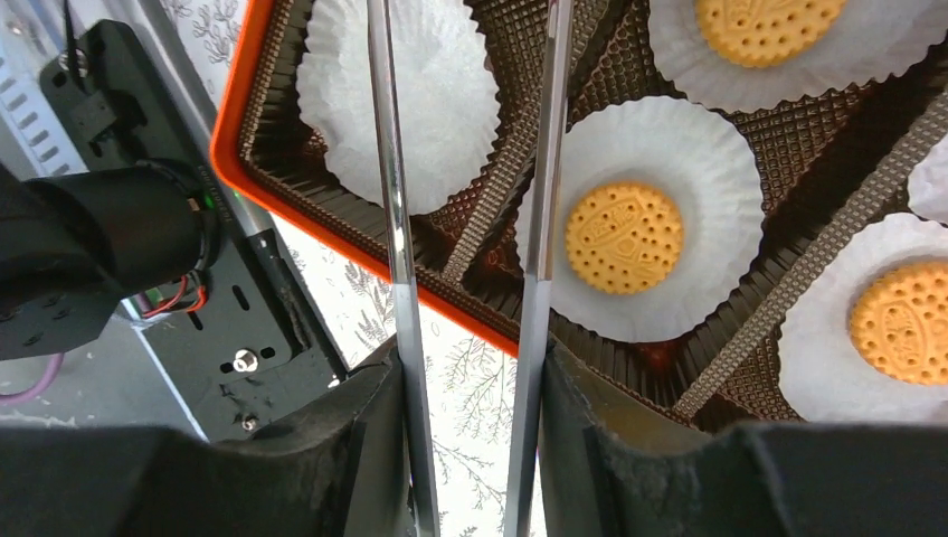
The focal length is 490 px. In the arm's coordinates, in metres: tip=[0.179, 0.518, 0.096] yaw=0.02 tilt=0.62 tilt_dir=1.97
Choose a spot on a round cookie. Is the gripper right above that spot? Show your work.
Round cookie: at (623, 224)
Where the gripper would land: (519, 267)
Gap right in the image ≈ 0.042 m
Gap up in the image ≈ 0.022 m
Image right, in the arm's axes = (cos(yaw), sin(yaw)) = (cos(0.02), sin(0.02)) = (1.000, 0.020)
Image up, in the arm's axes = (-sin(yaw), cos(yaw)) = (-0.020, 1.000)
Move = gap right * image right + gap up * image up = 0.042 * (1.000, 0.020) + 0.022 * (-0.020, 1.000) = (0.042, 0.023) m
Target = tip + move = (0.179, 0.518) + (0.042, 0.023) = (0.221, 0.541) m
Length of the move = sqrt(0.042^2 + 0.023^2) = 0.048 m
Lined up (within 0.02 m)? 0.048 >= 0.02, so no
